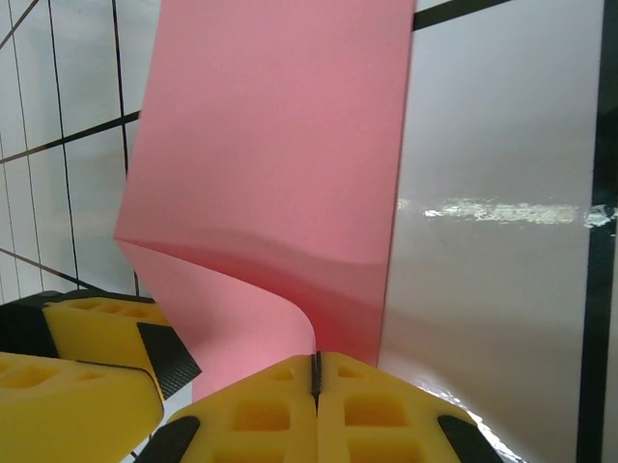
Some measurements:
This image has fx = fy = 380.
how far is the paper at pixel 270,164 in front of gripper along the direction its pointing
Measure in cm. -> 5.3 centimetres
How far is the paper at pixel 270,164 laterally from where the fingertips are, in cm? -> left by 1.4 centimetres
